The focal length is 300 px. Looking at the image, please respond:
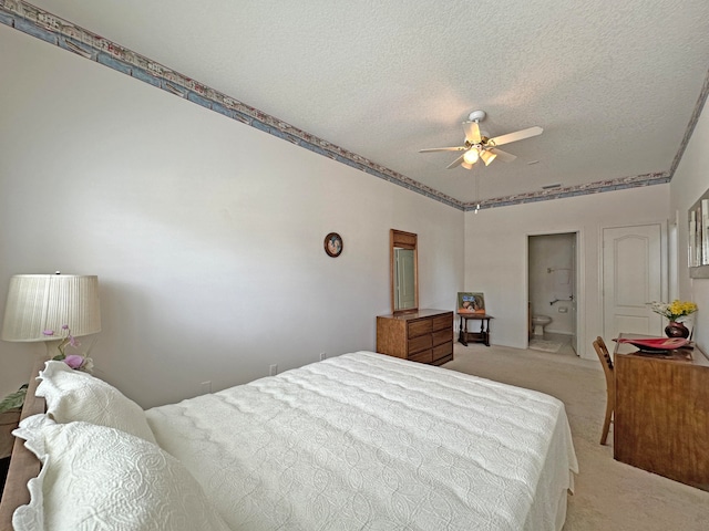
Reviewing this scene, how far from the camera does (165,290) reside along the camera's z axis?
2.22 metres

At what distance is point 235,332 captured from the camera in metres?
2.60

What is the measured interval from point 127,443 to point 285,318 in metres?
2.28

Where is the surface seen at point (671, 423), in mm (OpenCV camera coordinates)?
(2139, 1064, 2055)

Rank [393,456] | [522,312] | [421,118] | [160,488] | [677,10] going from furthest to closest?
[522,312] > [421,118] > [677,10] > [393,456] > [160,488]

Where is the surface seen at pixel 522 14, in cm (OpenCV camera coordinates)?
(93, -140, 170)

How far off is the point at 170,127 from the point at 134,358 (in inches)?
66.2

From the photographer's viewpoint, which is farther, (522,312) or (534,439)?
(522,312)

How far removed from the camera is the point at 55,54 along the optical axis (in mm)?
1824

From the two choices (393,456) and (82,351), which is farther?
(82,351)

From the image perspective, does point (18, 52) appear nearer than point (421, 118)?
Yes

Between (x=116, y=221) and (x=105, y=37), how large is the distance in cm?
118

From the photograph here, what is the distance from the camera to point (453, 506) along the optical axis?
2.98 ft

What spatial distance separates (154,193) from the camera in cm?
219

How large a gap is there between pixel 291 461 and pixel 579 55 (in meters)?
2.83

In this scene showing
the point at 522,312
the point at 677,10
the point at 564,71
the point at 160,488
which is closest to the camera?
the point at 160,488

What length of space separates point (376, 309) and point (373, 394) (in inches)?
88.7

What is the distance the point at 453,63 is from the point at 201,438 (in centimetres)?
261

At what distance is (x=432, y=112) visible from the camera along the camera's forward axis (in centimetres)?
269

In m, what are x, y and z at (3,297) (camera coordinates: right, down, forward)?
(-1.88, 0.17, 1.64)

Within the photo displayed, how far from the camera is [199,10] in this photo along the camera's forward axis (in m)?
1.72

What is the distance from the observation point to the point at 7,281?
1.65 m

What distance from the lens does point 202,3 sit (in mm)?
1680
